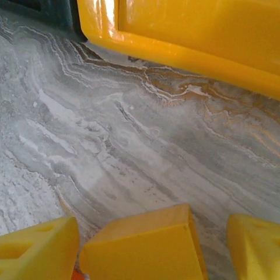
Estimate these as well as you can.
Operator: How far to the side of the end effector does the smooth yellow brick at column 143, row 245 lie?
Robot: Left by 0.3 cm
